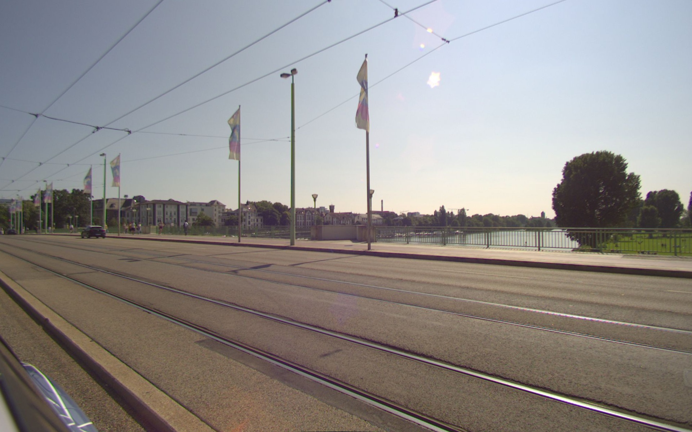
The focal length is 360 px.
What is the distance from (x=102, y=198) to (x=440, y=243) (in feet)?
153

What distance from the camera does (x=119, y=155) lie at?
4444 cm

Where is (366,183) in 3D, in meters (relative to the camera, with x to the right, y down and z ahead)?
(1.31, -1.58, 18.44)

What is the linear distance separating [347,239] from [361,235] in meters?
2.92

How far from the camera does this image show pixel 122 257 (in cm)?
1473

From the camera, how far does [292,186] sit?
73.6 ft

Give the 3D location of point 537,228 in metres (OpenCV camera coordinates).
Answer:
(9.53, 0.63, 17.40)

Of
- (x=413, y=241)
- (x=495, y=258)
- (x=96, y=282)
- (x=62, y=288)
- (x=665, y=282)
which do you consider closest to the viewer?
(x=62, y=288)

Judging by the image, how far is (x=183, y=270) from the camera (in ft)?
33.9

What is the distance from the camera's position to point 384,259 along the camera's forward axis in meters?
15.5

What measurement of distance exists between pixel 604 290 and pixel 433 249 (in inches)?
410

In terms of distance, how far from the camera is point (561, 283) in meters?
8.72

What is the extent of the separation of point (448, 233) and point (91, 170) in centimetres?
5358

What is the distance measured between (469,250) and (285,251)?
9945mm

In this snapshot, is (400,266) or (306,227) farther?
(306,227)

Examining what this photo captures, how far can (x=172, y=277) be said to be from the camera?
9186 mm

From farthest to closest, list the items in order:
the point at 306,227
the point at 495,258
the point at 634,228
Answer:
the point at 306,227
the point at 634,228
the point at 495,258

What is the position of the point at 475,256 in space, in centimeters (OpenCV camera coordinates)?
(543, 164, 1449)

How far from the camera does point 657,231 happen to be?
14503mm

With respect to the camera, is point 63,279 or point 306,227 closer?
point 63,279

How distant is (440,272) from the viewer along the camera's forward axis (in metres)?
11.0

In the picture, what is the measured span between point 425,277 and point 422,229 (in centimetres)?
1194

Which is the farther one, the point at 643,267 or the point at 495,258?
the point at 495,258
